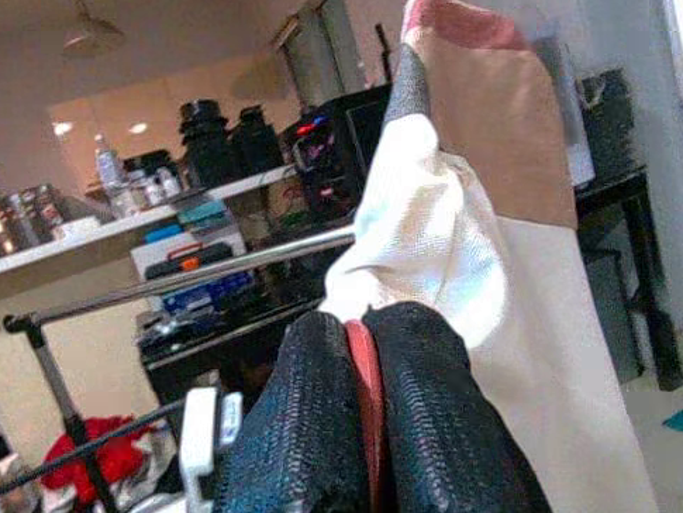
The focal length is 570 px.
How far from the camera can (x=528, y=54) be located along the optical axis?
0.262 meters

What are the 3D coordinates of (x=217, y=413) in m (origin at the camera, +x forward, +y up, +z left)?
(0.290, -0.082, 0.065)

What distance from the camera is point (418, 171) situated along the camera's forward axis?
169 mm

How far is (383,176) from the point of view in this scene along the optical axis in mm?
169

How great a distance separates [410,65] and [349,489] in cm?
18.4

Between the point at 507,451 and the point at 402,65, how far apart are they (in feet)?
0.603

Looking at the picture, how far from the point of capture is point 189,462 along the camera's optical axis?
0.895 feet

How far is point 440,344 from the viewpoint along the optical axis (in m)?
0.081

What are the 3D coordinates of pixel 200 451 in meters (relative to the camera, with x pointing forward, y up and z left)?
(0.273, -0.097, 0.070)

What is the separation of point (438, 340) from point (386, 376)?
11mm

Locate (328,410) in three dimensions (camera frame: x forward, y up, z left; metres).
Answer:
(0.065, -0.018, 0.001)

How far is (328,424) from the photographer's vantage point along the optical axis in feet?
0.206

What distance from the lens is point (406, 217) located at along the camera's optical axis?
15.7 cm

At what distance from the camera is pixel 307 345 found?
78mm

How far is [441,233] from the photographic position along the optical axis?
0.158 m

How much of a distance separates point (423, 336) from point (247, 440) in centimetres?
3.1
